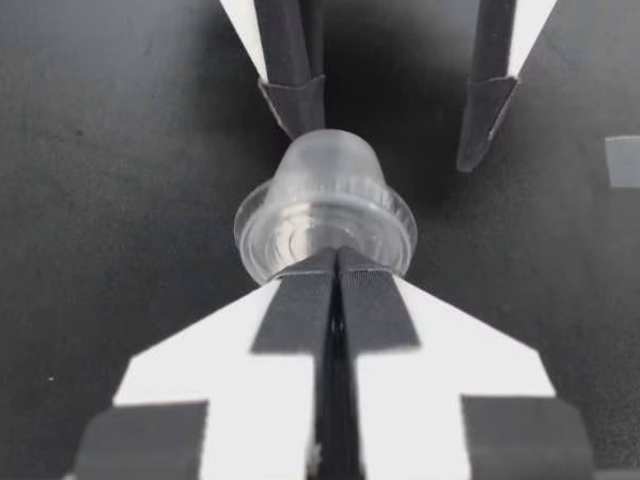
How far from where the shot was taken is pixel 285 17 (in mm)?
155

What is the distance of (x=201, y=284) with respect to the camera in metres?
0.19

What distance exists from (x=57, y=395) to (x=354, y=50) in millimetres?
133

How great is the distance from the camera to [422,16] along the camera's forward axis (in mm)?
220

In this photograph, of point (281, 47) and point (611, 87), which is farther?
point (611, 87)

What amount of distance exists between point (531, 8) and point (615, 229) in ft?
0.27

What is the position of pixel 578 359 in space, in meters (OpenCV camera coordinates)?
(0.071, 0.033, 0.185)

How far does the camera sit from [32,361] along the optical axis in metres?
0.18

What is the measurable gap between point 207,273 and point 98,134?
0.06m

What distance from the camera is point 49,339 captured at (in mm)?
186

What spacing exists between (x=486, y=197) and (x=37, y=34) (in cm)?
14.8

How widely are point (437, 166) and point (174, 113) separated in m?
0.08

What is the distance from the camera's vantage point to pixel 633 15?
22.1cm

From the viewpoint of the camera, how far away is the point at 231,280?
191 mm

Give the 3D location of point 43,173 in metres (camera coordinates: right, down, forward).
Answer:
(-0.081, -0.019, 0.201)

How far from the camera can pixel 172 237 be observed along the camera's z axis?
0.20m

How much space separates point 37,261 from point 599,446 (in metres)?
0.16

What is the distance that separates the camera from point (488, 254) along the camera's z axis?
0.19 meters

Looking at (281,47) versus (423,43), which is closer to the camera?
(281,47)

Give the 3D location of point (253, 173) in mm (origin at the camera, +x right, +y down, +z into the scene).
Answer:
(-19, -20, 201)
